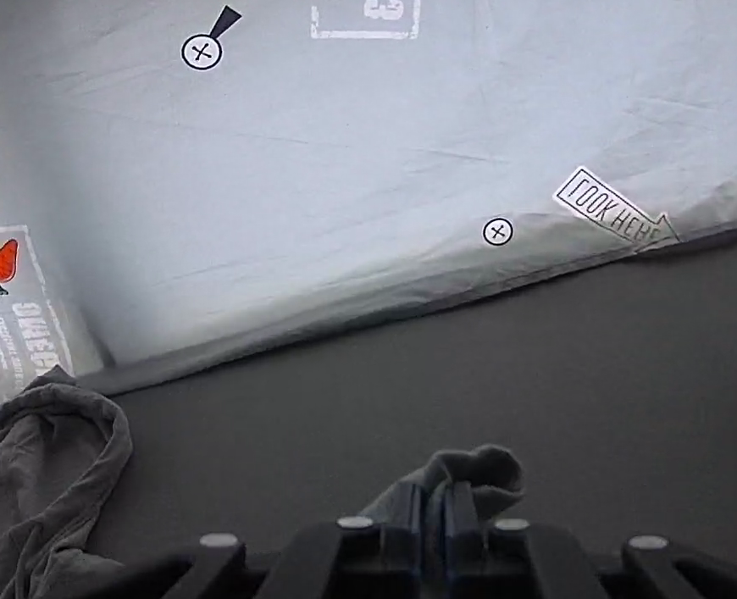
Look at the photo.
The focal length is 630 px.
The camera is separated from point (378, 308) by 58.9 centimeters.
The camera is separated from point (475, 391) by 48.0 centimeters.
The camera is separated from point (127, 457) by 47.1 centimeters.
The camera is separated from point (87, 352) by 58.1 centimeters.
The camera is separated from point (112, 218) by 50.0 centimeters.
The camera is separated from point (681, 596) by 6.6 centimeters.
